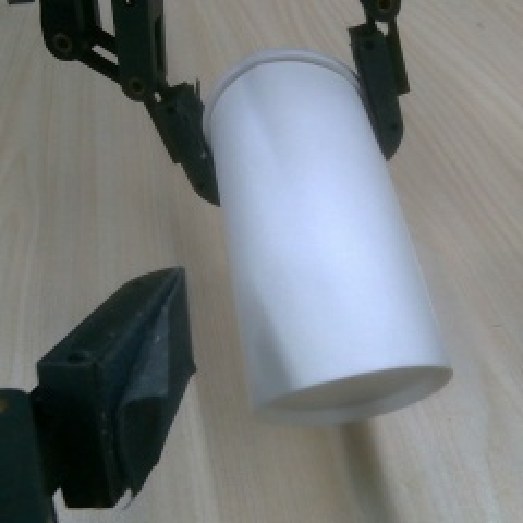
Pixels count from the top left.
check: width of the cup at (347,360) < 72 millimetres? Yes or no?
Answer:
Yes.
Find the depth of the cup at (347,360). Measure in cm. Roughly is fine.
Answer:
Roughly 10 centimetres from the viewpoint.
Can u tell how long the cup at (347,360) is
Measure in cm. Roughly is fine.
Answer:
Probably 10 centimetres.
